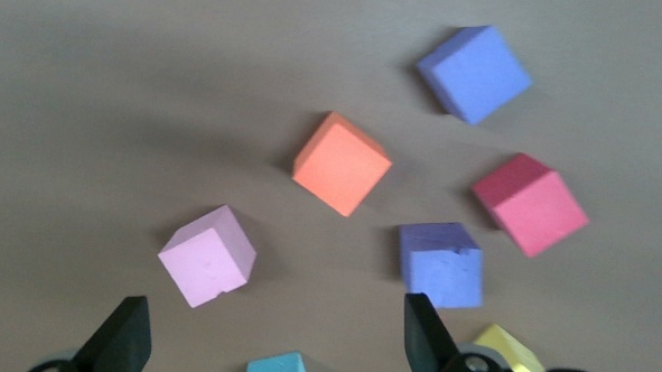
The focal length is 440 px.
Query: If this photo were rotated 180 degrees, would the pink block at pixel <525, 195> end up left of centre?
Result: yes
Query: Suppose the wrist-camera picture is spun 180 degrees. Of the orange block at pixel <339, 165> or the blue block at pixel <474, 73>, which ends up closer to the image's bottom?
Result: the blue block
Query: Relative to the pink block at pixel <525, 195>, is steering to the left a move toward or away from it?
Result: away from
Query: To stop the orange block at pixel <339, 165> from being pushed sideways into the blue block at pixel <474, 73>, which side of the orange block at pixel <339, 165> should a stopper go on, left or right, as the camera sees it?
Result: right
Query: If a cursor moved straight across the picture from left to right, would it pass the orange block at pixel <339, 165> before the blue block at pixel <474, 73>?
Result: yes
